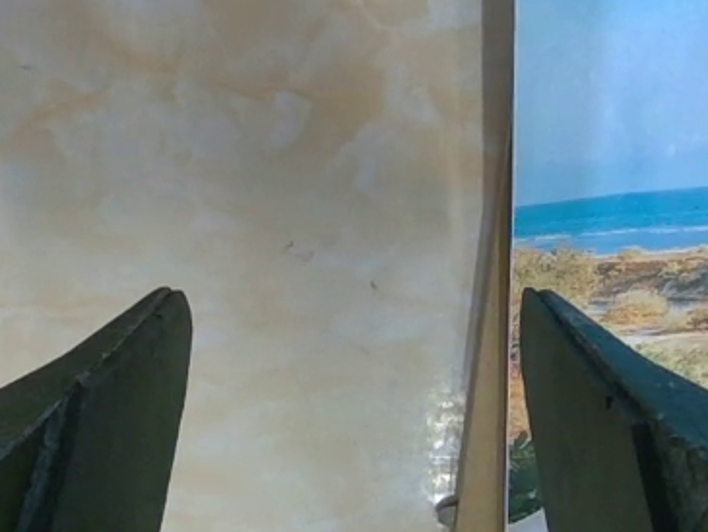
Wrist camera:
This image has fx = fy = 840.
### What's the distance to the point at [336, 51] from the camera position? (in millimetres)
The camera is 152 mm from the point at [336, 51].

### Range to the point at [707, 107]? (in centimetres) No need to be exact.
15 cm or so.

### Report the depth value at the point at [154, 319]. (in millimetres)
I'd say 127 mm.

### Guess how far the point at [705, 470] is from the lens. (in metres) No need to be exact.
I'd say 0.08 m.

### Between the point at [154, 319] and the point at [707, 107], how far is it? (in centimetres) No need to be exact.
Approximately 11 cm.

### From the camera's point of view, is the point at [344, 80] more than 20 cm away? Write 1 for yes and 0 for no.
0

